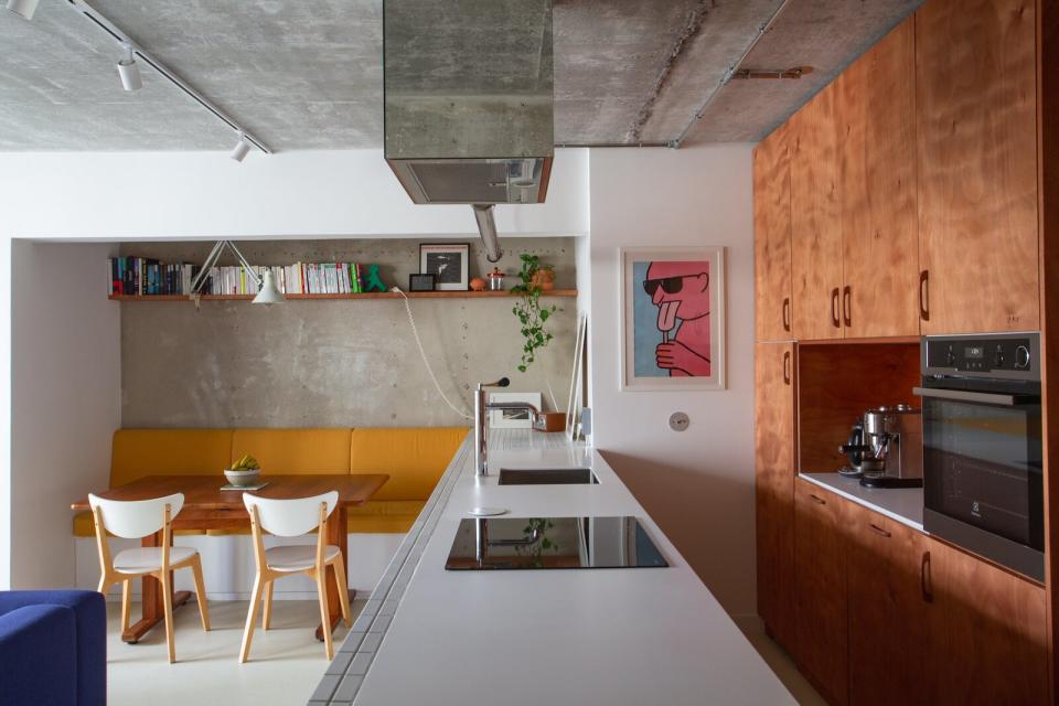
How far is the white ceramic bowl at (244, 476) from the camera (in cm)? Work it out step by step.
Opposite edges: (224, 475), (260, 474)
Real span ≈ 19.8 cm
Span in pixels = sqrt((260 - 224)^2 + (475 - 474)^2) = 36 px
Focal length ≈ 800 px
Distance from the camera = focal length * real span / span in pixels = 800 * 19.8 / 36 = 440.0 cm
